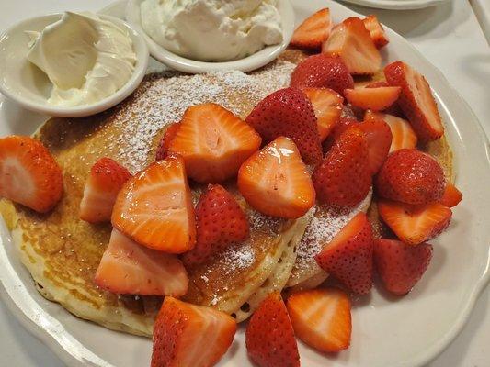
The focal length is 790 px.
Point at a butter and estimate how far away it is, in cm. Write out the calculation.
Pixel: (83, 58)
Opposite edges: (28, 51), (134, 64)
Size in pixels = √((134 - 28)² + (64 - 51)²) = 107 px
True size ≈ 5.2 cm
Distance from the camera = focal length × true size / size in pixels = 790 × 5.2 / 107 = 38.4 cm
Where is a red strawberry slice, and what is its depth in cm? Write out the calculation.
Pixel: (157, 207)
Opposite edges: (154, 162), (162, 250)
Size in pixels = √((162 - 154)² + (250 - 162)²) = 88 px
True size ≈ 3.6 cm
Distance from the camera = focal length × true size / size in pixels = 790 × 3.6 / 88 = 32.3 cm
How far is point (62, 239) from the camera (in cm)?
34.9
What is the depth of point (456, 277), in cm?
35.8
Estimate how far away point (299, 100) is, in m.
0.348
